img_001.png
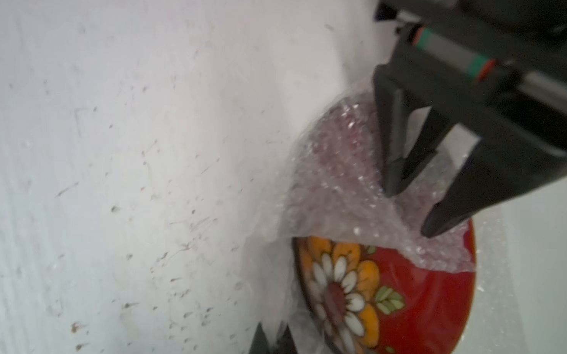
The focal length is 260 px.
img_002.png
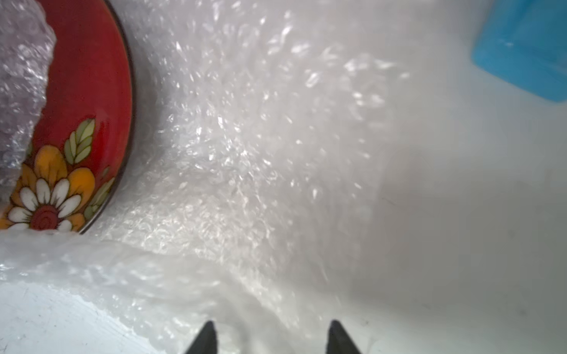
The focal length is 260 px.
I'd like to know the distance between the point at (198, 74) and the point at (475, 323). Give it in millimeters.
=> Approx. 193 millimetres
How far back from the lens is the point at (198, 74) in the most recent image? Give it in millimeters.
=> Approx. 147 millimetres
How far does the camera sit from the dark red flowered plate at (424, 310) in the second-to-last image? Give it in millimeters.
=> Approx. 167 millimetres
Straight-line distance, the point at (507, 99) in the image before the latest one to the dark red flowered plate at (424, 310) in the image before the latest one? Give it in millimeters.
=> Approx. 136 millimetres
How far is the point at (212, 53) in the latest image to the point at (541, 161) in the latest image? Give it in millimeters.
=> Approx. 180 millimetres
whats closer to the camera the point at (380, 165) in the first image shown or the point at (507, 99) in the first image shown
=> The point at (507, 99) in the first image shown
